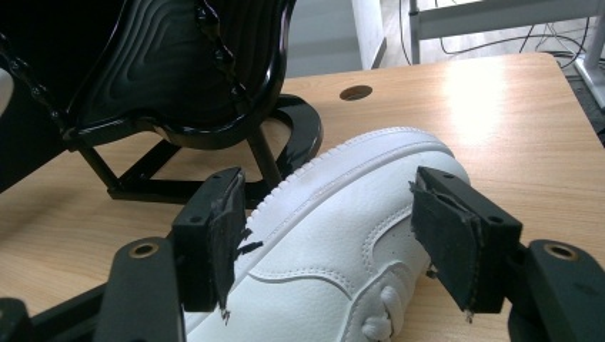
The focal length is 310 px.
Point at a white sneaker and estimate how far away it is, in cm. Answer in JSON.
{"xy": [324, 285], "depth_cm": 12.7}
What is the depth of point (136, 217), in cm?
36.3
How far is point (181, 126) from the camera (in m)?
0.269
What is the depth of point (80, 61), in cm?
37.8
